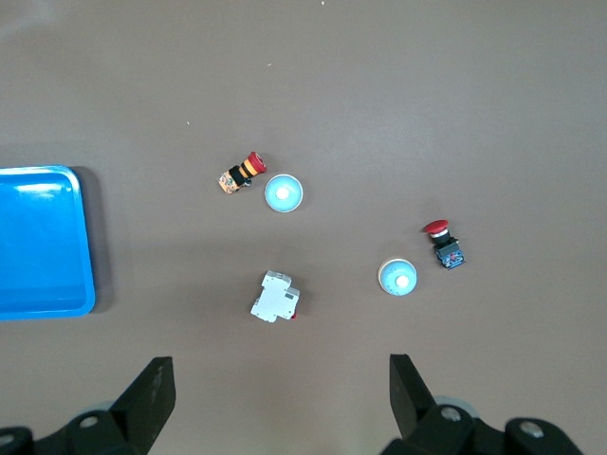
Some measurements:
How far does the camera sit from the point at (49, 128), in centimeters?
Approximately 63 centimeters
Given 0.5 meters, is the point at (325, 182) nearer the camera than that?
No
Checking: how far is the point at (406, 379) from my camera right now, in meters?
Approximately 0.13 meters
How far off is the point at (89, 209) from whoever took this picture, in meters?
Approximately 0.64 meters
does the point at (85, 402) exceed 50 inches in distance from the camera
No
